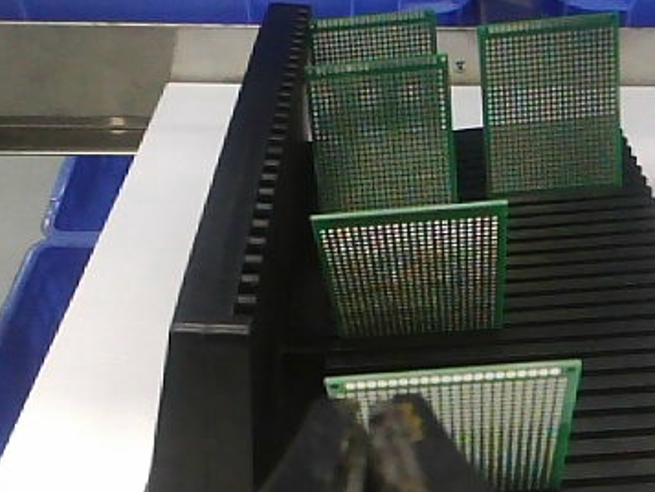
### Point (274, 85) and point (296, 458): which is further from the camera?
Point (274, 85).

### How far away does point (309, 197) sit from the point where this was shot? Roughly is fine.
37 centimeters.

### What's the distance to point (57, 85) from the camera position? Roughly is fine.
59 centimeters.

